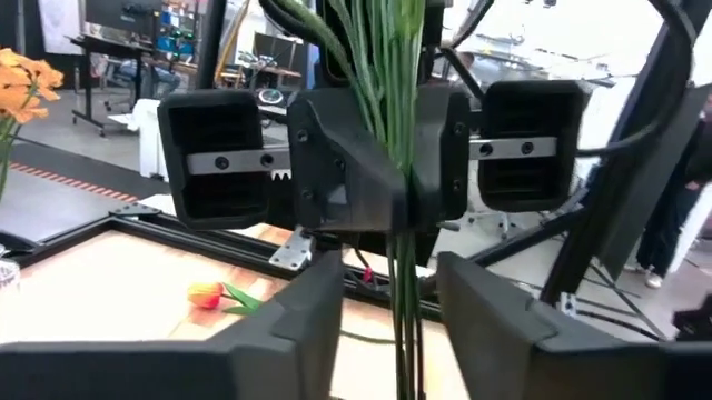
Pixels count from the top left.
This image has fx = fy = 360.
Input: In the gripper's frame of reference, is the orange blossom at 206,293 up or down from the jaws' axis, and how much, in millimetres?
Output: down: 217 millimetres
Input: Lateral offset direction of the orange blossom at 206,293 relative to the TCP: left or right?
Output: left
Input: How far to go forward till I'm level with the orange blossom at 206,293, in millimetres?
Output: 304 millimetres
